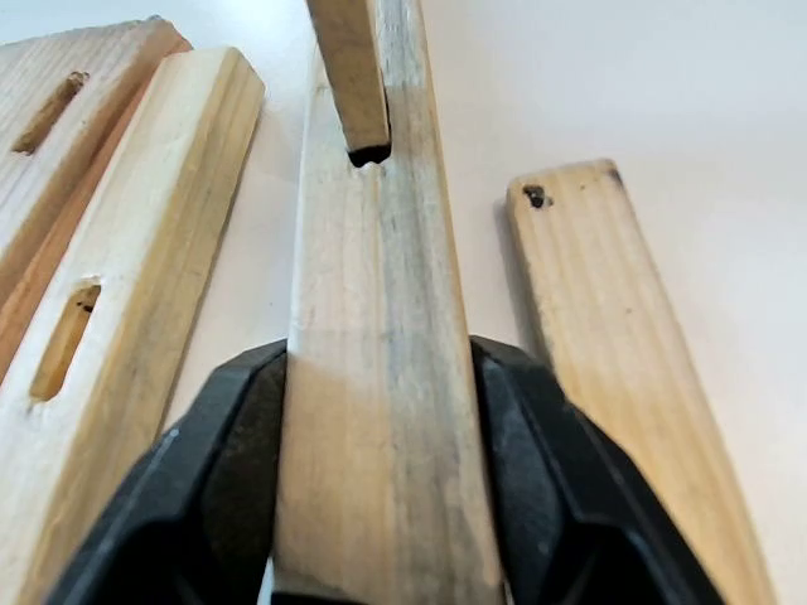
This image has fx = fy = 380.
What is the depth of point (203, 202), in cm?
13.0
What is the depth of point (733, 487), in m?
0.075
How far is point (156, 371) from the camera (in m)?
0.109
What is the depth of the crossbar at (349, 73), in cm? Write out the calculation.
True size ≈ 1.2 cm
Edge pixels: (328, 76), (382, 70)
Size in the image = √((382 − 328)² + (76 − 70)²) = 54 px
Depth = focal length × true size / size in the image = 380 × 1.2 / 54 = 8.4 cm
